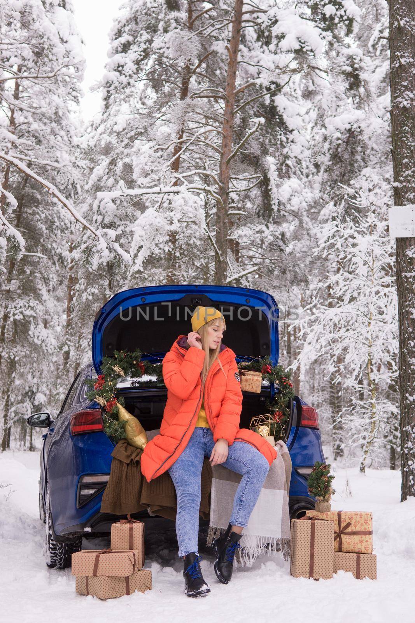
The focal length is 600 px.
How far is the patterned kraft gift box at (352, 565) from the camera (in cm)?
376.8
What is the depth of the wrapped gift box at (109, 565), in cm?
338.1
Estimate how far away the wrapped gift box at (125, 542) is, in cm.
359.8
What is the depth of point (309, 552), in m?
3.697
